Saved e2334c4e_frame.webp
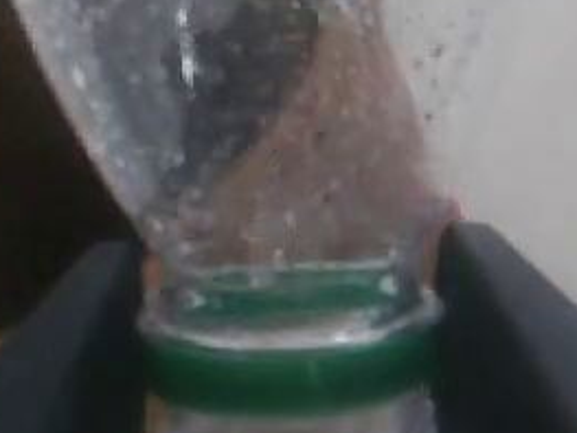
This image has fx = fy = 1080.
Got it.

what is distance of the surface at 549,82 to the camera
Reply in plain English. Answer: About 55.4 cm from the camera.
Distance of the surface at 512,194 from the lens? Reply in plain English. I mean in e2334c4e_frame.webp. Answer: Its depth is about 52.9 cm.
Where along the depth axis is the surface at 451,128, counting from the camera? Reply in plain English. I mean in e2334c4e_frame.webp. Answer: Looks like 55.4 cm.
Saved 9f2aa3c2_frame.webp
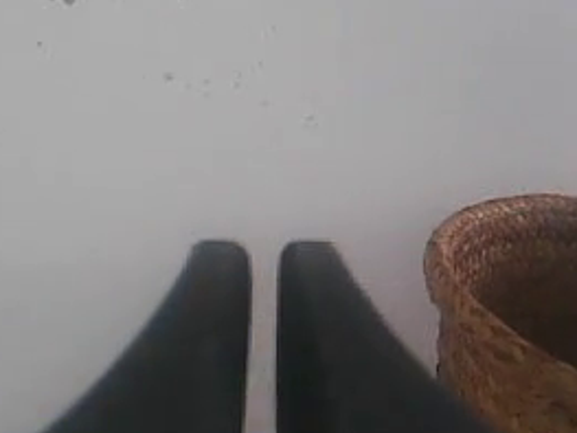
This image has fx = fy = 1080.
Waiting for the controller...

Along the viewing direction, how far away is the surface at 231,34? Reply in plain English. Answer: The depth is 59.9 cm.
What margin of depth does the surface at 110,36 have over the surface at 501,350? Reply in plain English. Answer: Roughly 10.6 cm farther from the camera.
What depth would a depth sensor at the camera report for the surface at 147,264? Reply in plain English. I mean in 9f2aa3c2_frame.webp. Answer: Its depth is about 64.9 cm.
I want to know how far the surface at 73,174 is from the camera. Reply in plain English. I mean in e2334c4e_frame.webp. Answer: Roughly 55.5 cm.
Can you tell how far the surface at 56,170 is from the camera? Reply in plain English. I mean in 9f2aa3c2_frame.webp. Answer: The surface at 56,170 sits about 61.5 cm away.
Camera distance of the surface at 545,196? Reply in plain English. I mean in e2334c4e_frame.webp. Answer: I'd estimate 52.2 cm.
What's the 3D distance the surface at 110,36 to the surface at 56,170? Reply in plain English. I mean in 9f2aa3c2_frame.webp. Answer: About 8.4 cm apart.
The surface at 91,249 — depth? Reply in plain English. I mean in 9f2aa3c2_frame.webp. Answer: Looks like 63.9 cm.
